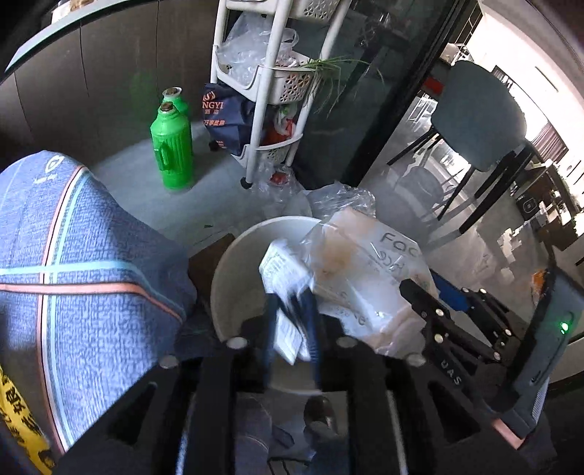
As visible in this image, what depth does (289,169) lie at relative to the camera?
88.8 cm

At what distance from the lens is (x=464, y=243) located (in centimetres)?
114.4

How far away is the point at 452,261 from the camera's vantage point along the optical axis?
102.3 centimetres

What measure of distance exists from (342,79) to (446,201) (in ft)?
4.131

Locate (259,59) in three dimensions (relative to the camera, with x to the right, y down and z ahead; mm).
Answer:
(-93, -515, 471)

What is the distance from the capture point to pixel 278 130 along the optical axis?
75.9 cm

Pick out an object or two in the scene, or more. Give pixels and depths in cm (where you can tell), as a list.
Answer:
- blue woven sack (73, 256)
- white round bin (234, 263): 24.2 cm
- white basket rack (270, 91): 52.1 cm
- folded white printed paper (281, 267)

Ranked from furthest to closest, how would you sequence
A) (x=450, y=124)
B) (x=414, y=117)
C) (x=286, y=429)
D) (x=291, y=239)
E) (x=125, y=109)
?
(x=414, y=117) > (x=450, y=124) > (x=125, y=109) > (x=286, y=429) > (x=291, y=239)

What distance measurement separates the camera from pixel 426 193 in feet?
4.174

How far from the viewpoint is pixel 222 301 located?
0.213m

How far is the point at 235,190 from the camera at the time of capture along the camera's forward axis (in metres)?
0.842

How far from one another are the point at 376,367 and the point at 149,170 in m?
1.027

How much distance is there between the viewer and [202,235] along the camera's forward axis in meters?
0.724

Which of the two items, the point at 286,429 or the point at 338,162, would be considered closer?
the point at 286,429

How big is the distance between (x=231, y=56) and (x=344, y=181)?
0.588 metres

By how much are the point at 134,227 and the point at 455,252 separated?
1.429 meters

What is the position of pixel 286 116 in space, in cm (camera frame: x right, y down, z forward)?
(-2.3, -46.4, 73.2)

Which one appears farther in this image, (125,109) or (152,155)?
(152,155)
